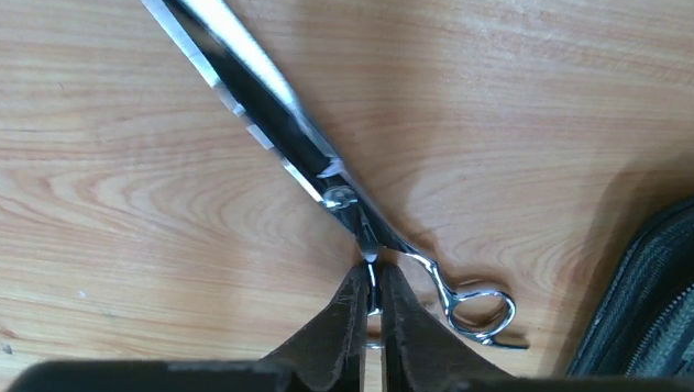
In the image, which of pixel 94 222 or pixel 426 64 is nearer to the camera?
pixel 426 64

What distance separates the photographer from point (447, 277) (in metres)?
0.148

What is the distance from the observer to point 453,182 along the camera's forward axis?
12.2cm

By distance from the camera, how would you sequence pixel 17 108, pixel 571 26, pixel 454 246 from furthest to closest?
1. pixel 454 246
2. pixel 17 108
3. pixel 571 26

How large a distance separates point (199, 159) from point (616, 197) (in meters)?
0.109

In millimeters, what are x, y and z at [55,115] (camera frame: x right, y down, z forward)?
(-68, -19, 116)

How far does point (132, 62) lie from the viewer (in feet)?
0.345

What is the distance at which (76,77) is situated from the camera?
10.8 cm

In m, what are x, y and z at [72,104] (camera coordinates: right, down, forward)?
(-0.062, -0.021, 0.113)

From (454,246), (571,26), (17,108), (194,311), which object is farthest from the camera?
(194,311)

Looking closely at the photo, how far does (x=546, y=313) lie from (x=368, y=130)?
9.7cm

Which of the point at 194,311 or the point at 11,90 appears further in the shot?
the point at 194,311

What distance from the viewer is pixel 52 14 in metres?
0.099

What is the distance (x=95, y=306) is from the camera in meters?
0.168

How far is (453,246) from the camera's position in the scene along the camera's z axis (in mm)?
139

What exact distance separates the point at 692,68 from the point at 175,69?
11.1 centimetres

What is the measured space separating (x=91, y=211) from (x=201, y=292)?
0.141ft

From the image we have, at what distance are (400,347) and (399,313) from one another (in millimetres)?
18

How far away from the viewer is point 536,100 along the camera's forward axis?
0.344 ft

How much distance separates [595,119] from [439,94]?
0.123 ft

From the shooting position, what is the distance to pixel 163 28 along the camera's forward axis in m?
0.099

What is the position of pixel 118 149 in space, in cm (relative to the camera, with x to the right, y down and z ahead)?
(-5.6, -1.1, 12.1)

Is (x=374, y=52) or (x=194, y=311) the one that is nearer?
(x=374, y=52)
